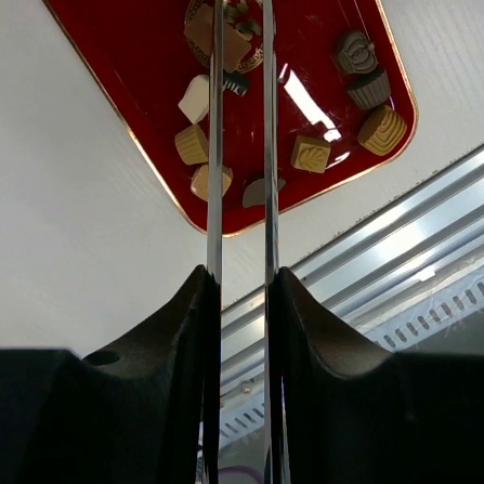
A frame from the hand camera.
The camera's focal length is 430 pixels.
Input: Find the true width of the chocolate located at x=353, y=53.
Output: The chocolate located at x=353, y=53: about 2.3 centimetres.
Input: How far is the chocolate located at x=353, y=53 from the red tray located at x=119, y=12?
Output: 14.2 centimetres or so.
